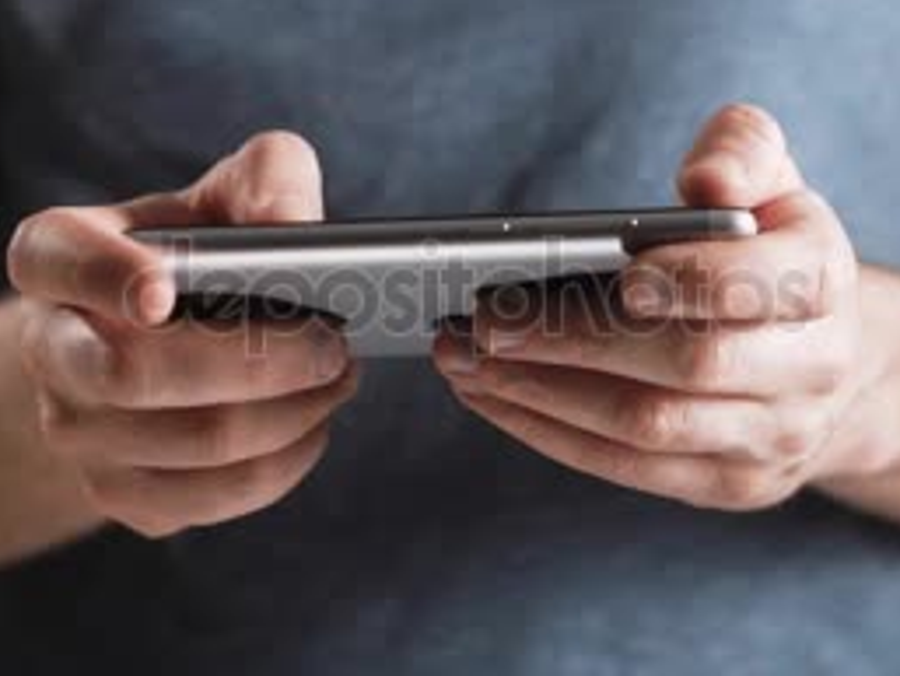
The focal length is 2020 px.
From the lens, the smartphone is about 50 centimetres away.
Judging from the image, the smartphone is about 14 centimetres long.
